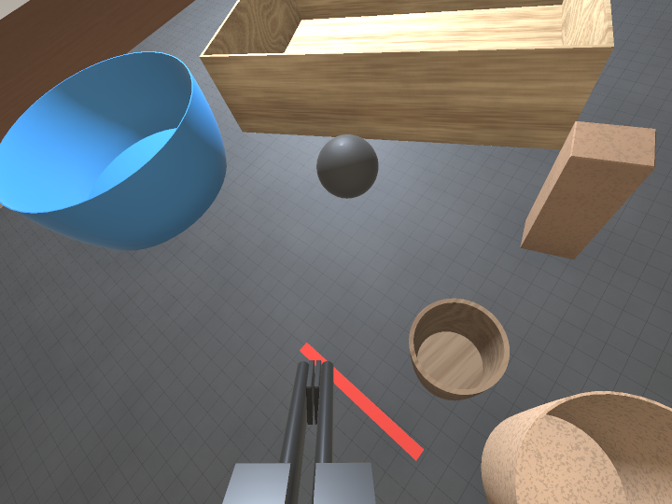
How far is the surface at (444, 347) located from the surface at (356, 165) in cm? 18.8 cm
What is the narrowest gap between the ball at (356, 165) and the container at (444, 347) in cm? 15.2 cm
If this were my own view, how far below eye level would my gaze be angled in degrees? 60 deg
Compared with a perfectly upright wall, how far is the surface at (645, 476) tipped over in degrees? 2 deg
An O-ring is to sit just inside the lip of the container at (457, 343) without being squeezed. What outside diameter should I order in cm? 5.7 cm
